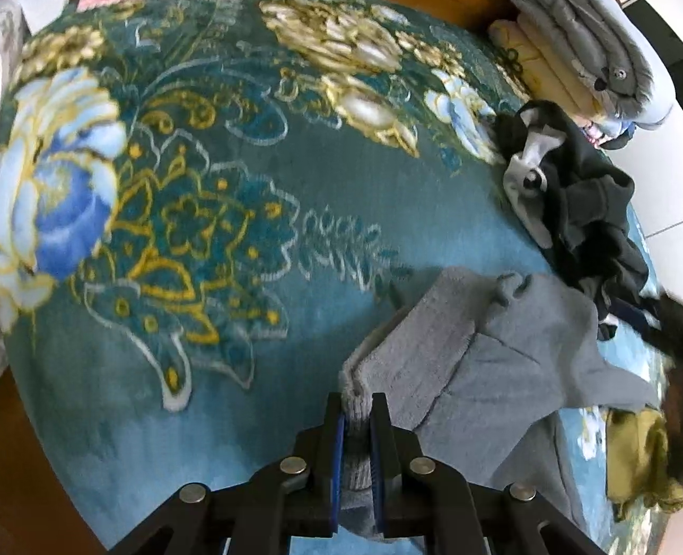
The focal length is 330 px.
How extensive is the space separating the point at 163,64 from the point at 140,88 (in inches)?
1.50

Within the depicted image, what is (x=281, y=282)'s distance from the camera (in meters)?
0.198

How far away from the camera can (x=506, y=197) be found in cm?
37.4

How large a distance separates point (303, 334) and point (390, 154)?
0.197 metres

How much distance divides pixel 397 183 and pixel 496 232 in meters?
0.134

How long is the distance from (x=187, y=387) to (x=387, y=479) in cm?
12.7

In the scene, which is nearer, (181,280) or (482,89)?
(181,280)

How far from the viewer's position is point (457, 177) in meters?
0.335

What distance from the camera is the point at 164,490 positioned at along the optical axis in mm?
125

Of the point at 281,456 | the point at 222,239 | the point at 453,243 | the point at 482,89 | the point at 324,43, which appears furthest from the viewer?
the point at 482,89

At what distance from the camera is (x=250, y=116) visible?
0.777 ft

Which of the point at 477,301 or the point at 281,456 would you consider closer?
the point at 281,456

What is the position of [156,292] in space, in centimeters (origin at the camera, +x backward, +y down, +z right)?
(-15.9, 0.6, -10.2)

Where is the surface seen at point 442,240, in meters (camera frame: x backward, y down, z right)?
(-0.283, -0.034, 0.090)

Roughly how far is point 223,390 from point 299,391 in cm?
4.4

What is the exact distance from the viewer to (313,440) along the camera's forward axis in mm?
87

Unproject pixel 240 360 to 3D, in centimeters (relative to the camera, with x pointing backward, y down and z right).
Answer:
(-17.0, 4.5, -5.6)

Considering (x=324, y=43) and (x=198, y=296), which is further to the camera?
(x=324, y=43)

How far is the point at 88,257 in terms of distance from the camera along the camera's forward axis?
14.5 cm

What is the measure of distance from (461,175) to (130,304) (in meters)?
0.339

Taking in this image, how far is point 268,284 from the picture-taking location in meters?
0.194

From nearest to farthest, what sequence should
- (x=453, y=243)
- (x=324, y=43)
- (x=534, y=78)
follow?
(x=453, y=243) < (x=324, y=43) < (x=534, y=78)

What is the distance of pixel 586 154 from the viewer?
0.332 meters
